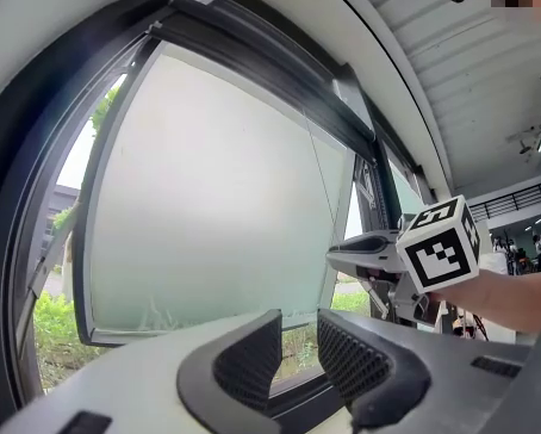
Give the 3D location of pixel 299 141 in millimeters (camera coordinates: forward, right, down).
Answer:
(609, 99, -271)

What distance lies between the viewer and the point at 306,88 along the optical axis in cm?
48.3

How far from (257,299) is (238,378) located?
0.51 metres

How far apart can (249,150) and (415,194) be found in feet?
5.40

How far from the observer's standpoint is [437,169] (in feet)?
6.12

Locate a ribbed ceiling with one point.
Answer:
(479, 53)

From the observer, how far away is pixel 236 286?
50.6 centimetres

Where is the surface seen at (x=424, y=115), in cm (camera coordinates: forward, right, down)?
(125.5, 147.5, -104.5)

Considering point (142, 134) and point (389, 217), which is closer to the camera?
point (142, 134)

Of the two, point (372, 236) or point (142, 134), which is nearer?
point (372, 236)

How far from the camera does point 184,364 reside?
0.05m

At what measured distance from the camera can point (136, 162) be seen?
37.1 centimetres

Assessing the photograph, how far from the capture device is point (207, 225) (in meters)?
0.47

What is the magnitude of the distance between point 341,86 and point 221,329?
1303 mm

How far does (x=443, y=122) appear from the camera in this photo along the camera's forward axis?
138.1cm

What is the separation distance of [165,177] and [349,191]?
2.151ft

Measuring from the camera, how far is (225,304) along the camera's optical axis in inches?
19.19

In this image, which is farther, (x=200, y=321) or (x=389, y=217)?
(x=389, y=217)
